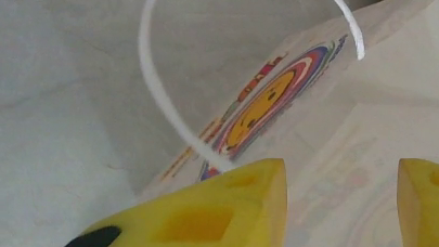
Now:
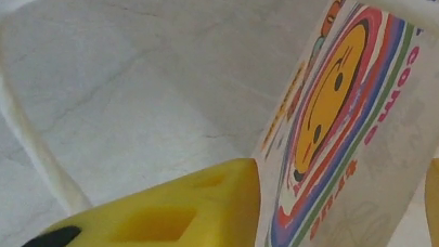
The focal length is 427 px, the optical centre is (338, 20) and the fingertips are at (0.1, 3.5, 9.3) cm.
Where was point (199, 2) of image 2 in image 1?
[146, 53]
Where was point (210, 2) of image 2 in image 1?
[154, 56]
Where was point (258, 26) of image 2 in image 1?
[184, 85]
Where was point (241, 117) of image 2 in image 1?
[144, 156]
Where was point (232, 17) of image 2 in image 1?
[166, 72]
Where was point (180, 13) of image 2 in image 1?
[127, 57]
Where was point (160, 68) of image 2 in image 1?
[92, 97]
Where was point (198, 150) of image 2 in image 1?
[96, 177]
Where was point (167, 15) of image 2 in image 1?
[116, 55]
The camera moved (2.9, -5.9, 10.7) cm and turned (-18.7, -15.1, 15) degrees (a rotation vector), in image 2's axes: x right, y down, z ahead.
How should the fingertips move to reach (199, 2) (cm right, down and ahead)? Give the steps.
Match in image 1: (146, 53)
Lens distortion: small
Without the rotation = (146, 53) rotated by (18.7, 15.1, -15) degrees = (264, -53)
Shift in x = 264 - 199 = 65 px
Pixels from centre = 264 - 338 = -74 px
Depth = (focal length * move right - pixels from centre * move ahead) / shift = (427 * 2.9 - (-74) * 10.7) / 65 = (1238.3 - (-791.8)) / 65 = 2030.1 / 65 = 31.2 cm
Right of the camera = (x - centre x) * depth / focal length = (199 - 338) * 31.2 / 427 = -10.2 cm
Down from the camera = (y - centre y) * depth / focal length = (2 - 20) * 31.2 / 427 = -1.3 cm
From the fingertips = (right, down, depth) - fingertips = (-10.2, -1.3, 31.2) - (0.1, 3.5, 9.3) = (-10.3, -4.8, 21.9) cm
Is that point where the fingertips would close? no
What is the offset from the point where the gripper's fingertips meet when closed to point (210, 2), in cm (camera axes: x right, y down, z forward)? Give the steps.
Match in image 1: (154, 56)
Lens distortion: small
Without the rotation = (154, 56) rotated by (18.7, 15.1, -15) degrees = (271, -52)
Shift in x = 271 - 210 = 61 px
Pixels from centre = 271 - 338 = -67 px
Depth = (focal length * move right - pixels from centre * move ahead) / shift = (427 * 2.9 - (-67) * 10.7) / 61 = (1238.3 - (-716.9)) / 61 = 1955.2 / 61 = 32.1 cm
Right of the camera = (x - centre x) * depth / focal length = (210 - 338) * 32.1 / 427 = -9.6 cm
Down from the camera = (y - centre y) * depth / focal length = (2 - 20) * 32.1 / 427 = -1.4 cm
From the fingertips = (right, down, depth) - fingertips = (-9.6, -1.4, 32.1) - (0.1, 3.5, 9.3) = (-9.7, -4.9, 22.8) cm
Is that point where the fingertips would close? no
